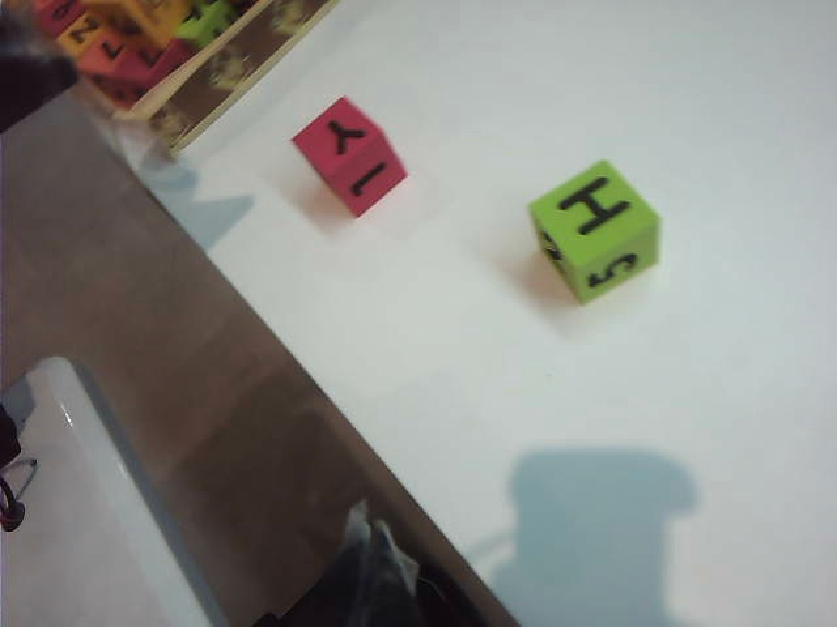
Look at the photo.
> I'm wondering whether the red block near 344,144 is less wide than 9 centimeters. Return JSON.
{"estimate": true}
> Please give distance of the red block near 344,144 from the green block near 597,227. In cm, please. Return JSON.
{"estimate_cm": 18.1}
